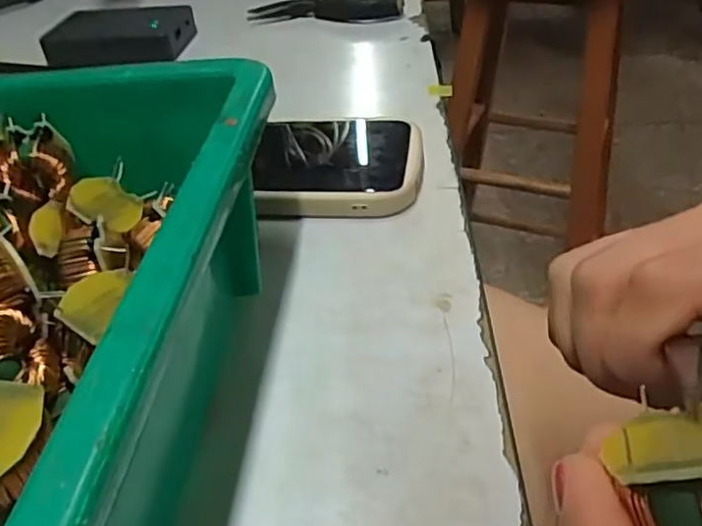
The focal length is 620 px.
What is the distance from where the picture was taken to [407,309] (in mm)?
243

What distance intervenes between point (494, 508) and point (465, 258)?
114 mm

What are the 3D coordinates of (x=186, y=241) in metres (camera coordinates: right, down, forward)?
(-0.043, -0.005, 0.160)

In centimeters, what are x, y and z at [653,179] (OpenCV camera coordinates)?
(74.3, -20.6, 156.4)

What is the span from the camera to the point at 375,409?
0.207 meters

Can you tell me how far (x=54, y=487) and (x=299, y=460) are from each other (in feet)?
0.327

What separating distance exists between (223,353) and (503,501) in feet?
0.343

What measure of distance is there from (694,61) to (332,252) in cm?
233.5

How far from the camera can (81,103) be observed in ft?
0.834

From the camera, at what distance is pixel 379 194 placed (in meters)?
0.287

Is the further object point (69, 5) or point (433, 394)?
point (69, 5)

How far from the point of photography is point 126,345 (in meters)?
0.129

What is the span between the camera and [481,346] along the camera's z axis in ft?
0.740

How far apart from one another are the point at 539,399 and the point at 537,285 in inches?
41.19

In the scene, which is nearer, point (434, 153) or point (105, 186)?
point (105, 186)

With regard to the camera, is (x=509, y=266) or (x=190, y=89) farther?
(x=509, y=266)

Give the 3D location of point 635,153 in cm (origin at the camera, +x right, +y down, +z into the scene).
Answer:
(75.0, -28.8, 167.7)

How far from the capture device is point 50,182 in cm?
24.9

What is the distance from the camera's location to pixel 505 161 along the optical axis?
6.005 feet

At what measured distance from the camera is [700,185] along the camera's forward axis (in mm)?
1572

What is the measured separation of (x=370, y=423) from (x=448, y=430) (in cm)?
2.5

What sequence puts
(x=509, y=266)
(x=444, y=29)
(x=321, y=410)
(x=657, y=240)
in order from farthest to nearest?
(x=444, y=29) > (x=509, y=266) > (x=321, y=410) > (x=657, y=240)

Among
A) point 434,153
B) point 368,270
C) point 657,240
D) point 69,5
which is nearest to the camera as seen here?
point 657,240
